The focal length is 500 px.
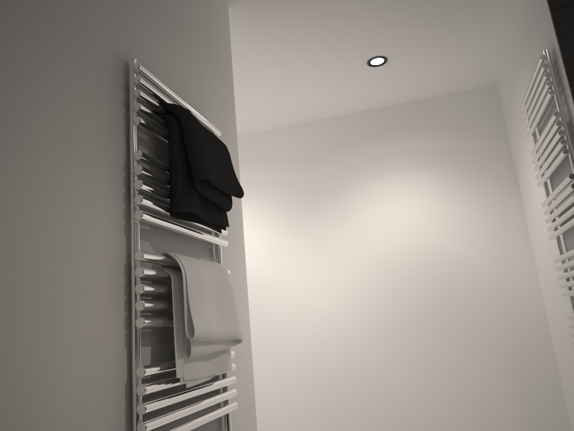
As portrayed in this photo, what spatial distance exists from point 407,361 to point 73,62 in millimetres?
2374

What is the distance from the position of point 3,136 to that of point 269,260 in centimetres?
238

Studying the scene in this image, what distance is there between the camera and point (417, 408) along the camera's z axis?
2684 millimetres

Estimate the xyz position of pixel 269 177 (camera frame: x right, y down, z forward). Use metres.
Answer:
(-0.11, -0.14, 3.23)

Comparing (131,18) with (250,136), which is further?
(250,136)

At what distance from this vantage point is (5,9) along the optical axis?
85 cm

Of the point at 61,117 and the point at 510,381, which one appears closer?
the point at 61,117

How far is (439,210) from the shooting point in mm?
2877

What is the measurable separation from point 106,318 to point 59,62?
51cm

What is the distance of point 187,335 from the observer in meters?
1.09

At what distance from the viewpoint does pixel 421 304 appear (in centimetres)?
279

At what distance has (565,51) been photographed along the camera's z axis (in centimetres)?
171

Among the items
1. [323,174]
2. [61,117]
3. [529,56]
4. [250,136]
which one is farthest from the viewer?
[250,136]

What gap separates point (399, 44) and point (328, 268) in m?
1.34

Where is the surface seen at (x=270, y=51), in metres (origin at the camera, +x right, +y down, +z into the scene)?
(-0.08, -0.70, 2.38)

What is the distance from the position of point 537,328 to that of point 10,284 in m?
2.59

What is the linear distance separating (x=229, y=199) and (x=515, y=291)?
1.95 m

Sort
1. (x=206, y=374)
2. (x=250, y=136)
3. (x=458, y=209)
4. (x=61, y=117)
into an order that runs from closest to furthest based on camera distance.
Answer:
(x=61, y=117), (x=206, y=374), (x=458, y=209), (x=250, y=136)

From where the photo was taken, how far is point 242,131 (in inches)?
129

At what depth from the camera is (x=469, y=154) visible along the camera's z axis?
2898mm

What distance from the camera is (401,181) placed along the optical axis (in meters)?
2.98

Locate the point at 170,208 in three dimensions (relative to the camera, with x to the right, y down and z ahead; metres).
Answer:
(-0.28, 0.02, 1.18)

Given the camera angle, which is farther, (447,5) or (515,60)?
(515,60)
